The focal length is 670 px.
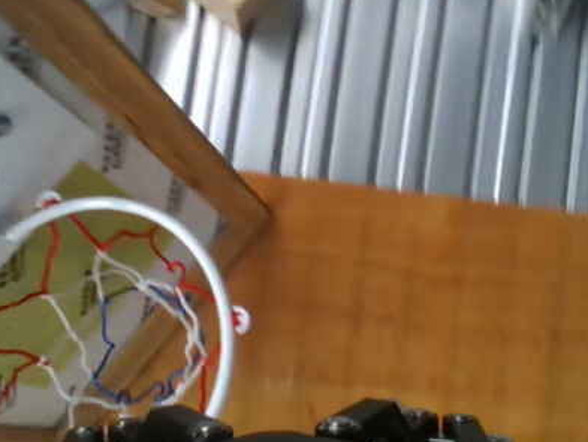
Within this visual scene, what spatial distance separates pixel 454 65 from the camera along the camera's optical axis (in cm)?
55.6

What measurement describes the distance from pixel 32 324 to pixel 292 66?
0.293 m

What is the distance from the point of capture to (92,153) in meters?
0.347

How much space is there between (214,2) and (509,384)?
372 mm

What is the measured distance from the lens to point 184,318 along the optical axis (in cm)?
38.6

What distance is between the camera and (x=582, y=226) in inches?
21.37

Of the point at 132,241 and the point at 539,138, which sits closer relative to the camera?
the point at 132,241

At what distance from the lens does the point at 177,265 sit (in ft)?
1.505

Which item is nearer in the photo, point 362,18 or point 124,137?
point 124,137

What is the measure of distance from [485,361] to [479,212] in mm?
117

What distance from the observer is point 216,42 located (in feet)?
1.804

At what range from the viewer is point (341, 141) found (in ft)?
1.791

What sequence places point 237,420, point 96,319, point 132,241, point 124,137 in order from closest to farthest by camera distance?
point 124,137, point 132,241, point 96,319, point 237,420

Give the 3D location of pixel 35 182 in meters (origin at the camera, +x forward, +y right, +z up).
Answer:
(0.325, -0.125, 0.019)

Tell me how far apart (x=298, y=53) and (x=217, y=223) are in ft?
0.538

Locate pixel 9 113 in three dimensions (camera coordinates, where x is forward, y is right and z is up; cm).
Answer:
(28.9, -12.2, 4.6)

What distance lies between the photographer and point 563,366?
1.745ft

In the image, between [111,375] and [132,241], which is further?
[111,375]

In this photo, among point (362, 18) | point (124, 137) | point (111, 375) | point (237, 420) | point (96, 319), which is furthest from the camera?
point (362, 18)

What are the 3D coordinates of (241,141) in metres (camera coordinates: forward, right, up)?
(0.543, -0.042, 0.064)

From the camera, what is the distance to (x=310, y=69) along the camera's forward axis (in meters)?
0.551

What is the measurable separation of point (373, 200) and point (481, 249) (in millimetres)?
94

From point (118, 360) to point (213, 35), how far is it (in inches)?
10.49
